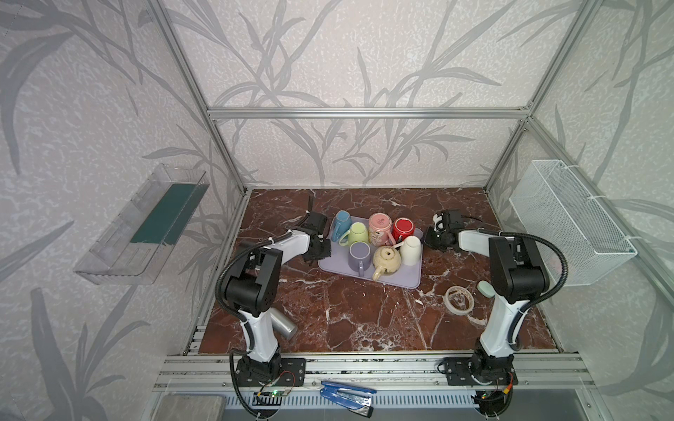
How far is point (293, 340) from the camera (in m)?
0.812
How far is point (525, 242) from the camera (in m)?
0.566
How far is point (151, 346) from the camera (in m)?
0.733
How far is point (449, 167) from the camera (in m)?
1.210
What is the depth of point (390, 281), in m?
0.921
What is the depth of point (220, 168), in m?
1.104
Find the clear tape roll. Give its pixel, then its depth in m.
(458, 300), 0.894 m
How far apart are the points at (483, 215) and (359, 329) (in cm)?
73.5
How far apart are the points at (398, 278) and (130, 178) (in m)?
0.855
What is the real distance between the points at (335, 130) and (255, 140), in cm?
34.2
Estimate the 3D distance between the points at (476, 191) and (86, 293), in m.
1.368
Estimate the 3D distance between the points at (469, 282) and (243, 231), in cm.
91.4
